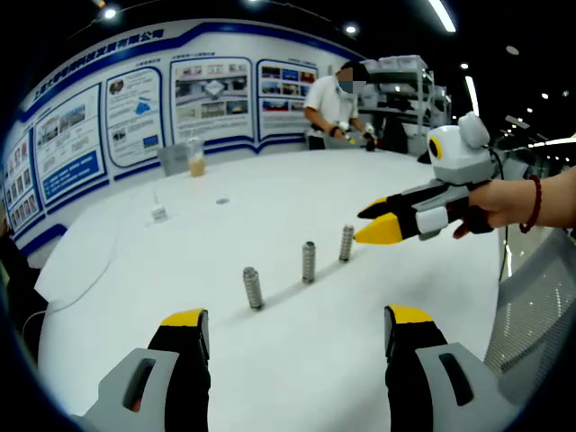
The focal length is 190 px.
Distance from camera: which is greater, the table at column 297, row 189 or the point at column 270, row 116?
A. the point at column 270, row 116
B. the table at column 297, row 189
A
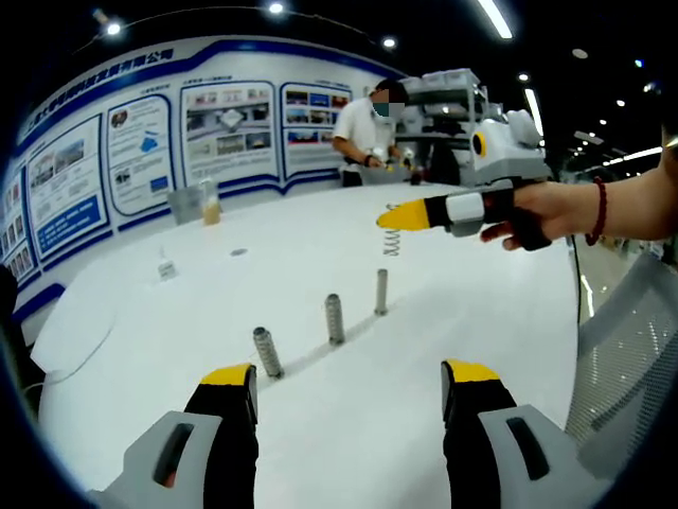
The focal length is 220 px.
Distance from camera: which is greater, the point at column 282, row 97 or the cup at column 213, row 207?
A. the cup at column 213, row 207
B. the point at column 282, row 97
B
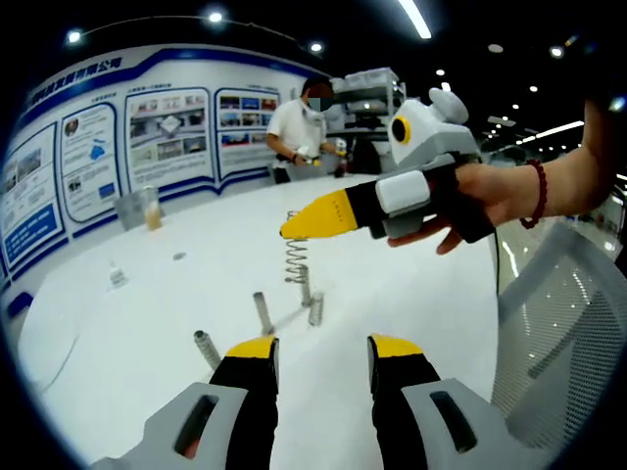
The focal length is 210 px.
Distance from camera: which is greater, the bare pin at column 263, row 312 or the point at column 390, row 175?
A. the point at column 390, row 175
B. the bare pin at column 263, row 312
B
